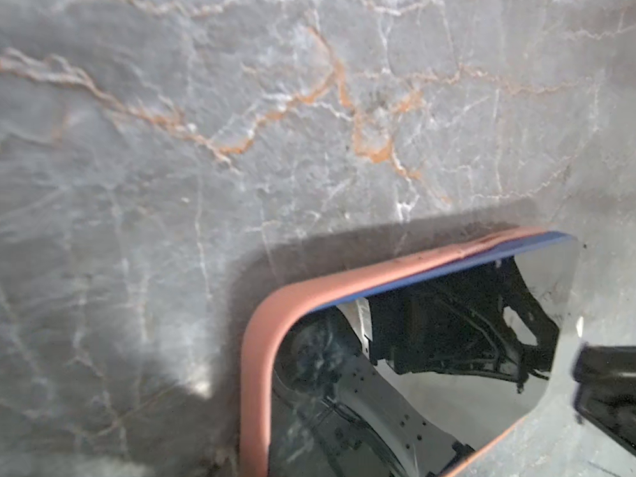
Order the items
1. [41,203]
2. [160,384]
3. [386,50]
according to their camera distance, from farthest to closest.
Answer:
[386,50]
[160,384]
[41,203]

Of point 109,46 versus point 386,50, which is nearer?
point 109,46

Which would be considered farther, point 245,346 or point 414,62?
point 414,62

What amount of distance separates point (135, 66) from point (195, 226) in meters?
0.031

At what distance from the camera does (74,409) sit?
0.239ft

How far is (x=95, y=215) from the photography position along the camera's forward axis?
0.233 feet

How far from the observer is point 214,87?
0.275 feet

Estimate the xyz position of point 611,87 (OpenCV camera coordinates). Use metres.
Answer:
(0.136, -0.067, 0.230)

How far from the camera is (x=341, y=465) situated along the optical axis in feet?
0.360

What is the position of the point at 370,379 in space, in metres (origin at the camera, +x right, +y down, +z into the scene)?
(0.012, 0.034, 0.112)

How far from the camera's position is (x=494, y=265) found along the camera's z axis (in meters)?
0.143

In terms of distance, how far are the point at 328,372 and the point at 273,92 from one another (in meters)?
0.061

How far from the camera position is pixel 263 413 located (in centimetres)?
8.9

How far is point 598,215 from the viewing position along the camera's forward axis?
0.247 m

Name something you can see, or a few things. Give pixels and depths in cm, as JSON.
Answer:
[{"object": "salmon phone case", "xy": [256, 386], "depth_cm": 8.9}]

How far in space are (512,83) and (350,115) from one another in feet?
0.272

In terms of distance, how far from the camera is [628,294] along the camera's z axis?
308 mm
